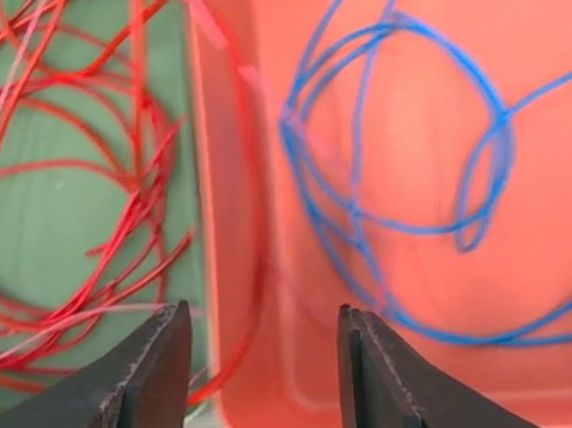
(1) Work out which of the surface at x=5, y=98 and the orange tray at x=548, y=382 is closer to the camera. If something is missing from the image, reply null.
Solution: the orange tray at x=548, y=382
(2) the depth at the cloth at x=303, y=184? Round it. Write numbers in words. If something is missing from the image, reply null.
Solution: null
